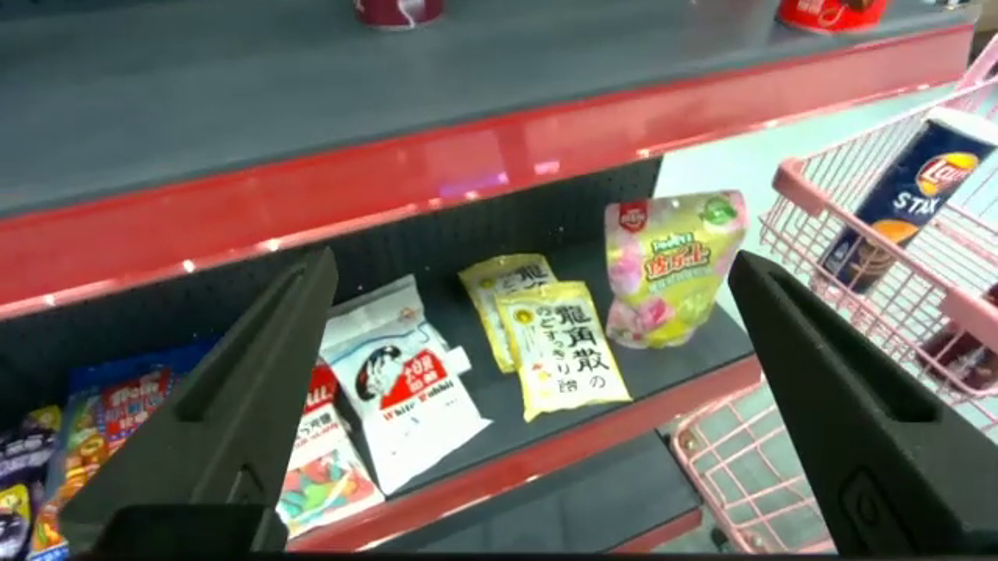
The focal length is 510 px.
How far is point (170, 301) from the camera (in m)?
0.60
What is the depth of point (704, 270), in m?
0.61
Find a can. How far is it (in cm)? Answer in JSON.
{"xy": [955, 141], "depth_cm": 49.1}
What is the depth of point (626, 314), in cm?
63.9
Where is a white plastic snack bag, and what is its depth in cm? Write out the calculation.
Location: (396, 366)
Edge pixels: (353, 404), (464, 354)
Size in the image = √((464 − 353)² + (404 − 354)²) = 122 px
True size ≈ 14.2 cm
Depth = focal length × true size / size in the image = 510 × 14.2 / 122 = 59.4 cm
